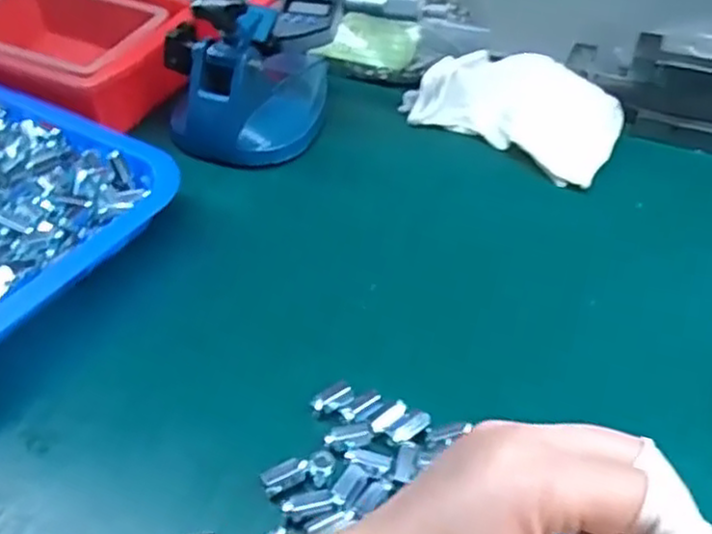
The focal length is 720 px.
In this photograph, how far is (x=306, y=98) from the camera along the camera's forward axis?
1.845ft

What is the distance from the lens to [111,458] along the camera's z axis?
35.0 cm

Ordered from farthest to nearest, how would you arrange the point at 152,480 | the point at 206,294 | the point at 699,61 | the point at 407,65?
the point at 407,65
the point at 699,61
the point at 206,294
the point at 152,480

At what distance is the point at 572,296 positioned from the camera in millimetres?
433

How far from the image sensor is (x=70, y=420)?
14.24 inches

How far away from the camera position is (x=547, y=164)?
20.13 inches

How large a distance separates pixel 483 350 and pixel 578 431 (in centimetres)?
18.7

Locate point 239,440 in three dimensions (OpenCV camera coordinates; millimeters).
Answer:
(-57, 85, 355)

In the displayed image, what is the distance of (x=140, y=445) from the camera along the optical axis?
1.167 feet

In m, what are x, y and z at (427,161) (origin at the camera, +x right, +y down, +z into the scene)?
(0.053, -0.078, 0.532)

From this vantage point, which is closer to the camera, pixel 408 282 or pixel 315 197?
pixel 408 282

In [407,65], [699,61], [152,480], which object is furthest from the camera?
[407,65]

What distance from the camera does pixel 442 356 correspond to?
0.404m

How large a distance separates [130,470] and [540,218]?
0.299 metres

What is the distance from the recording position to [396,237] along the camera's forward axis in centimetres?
47.0

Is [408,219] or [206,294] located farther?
[408,219]

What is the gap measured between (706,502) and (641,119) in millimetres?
306

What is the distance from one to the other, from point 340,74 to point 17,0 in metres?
0.274

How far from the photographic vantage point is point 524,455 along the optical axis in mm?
206

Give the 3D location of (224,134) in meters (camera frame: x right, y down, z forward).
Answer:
(-0.093, -0.093, 0.502)

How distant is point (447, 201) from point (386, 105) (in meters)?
0.121

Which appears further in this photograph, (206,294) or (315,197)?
(315,197)

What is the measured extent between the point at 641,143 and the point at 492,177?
0.119 metres
